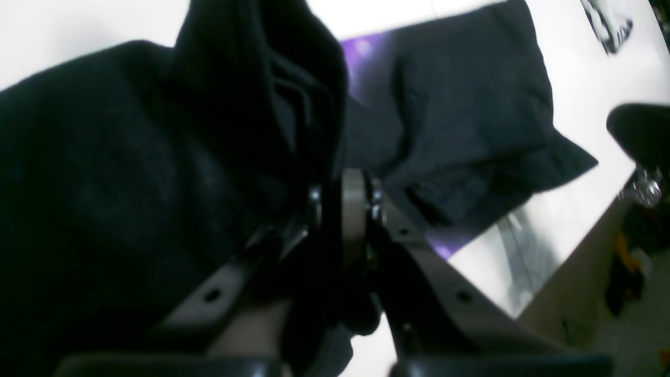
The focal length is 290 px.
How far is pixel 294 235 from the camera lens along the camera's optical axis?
86 millimetres

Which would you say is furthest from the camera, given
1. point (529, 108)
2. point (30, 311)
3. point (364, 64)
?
point (529, 108)

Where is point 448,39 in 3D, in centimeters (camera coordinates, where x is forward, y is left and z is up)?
(24.1, -9.2, 12.9)

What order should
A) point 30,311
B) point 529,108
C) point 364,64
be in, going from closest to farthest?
point 30,311, point 364,64, point 529,108

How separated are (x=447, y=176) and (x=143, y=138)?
18.9cm

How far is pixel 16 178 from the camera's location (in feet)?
0.364

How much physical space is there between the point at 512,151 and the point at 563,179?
3.68 inches

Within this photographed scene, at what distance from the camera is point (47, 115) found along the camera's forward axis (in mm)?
117

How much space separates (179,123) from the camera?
0.422 ft

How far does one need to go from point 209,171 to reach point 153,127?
30mm

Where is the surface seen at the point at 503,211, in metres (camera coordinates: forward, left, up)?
(0.251, -0.144, -0.018)

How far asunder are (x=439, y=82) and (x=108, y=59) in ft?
0.686

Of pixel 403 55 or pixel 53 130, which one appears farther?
pixel 403 55

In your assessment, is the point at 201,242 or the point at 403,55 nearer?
the point at 201,242

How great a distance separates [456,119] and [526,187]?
109 mm

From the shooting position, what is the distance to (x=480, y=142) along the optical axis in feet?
0.750

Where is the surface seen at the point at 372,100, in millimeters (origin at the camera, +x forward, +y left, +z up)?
(194, -22, 62)

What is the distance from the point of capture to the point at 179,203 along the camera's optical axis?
124 mm

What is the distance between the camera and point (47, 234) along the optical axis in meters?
0.113

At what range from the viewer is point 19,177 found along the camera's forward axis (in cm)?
11.1

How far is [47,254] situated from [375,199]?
0.132m

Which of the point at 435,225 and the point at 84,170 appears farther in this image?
the point at 435,225

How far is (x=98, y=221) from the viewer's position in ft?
0.386
